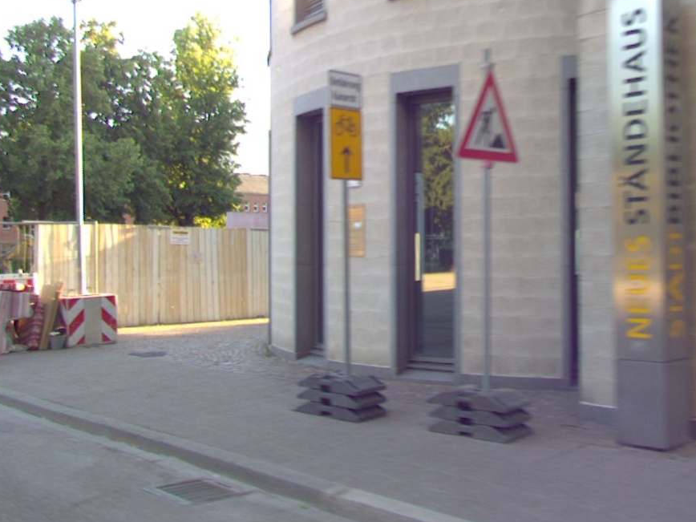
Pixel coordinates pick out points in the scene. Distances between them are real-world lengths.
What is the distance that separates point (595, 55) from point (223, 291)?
12697 mm

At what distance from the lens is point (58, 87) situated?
47.9 metres

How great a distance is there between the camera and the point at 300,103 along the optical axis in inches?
399

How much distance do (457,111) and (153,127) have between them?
186 feet

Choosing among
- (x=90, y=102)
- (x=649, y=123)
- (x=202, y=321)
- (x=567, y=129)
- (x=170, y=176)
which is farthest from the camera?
(x=170, y=176)

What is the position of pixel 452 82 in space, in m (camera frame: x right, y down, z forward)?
(1.11, -1.83, 8.32)

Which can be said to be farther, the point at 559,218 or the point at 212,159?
the point at 212,159

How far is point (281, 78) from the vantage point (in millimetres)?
10703

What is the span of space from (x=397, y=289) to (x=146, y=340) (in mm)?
6793

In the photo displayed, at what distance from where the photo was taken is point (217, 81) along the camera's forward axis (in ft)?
234

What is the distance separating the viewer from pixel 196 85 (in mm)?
70509

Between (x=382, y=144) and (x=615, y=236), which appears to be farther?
(x=382, y=144)

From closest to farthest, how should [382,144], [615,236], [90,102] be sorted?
[615,236]
[382,144]
[90,102]

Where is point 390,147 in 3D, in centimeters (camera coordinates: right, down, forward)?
(48, -124, 892)

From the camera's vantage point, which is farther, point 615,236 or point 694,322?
point 615,236

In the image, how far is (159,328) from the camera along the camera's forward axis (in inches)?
665

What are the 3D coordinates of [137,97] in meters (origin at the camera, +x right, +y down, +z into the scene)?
(-16.08, -12.31, 63.31)

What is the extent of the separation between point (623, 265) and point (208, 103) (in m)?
68.4

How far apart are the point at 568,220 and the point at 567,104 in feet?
3.69

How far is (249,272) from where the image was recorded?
18483 mm

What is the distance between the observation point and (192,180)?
72.3 metres

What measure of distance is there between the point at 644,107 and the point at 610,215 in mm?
1004

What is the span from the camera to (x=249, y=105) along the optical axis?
237 feet
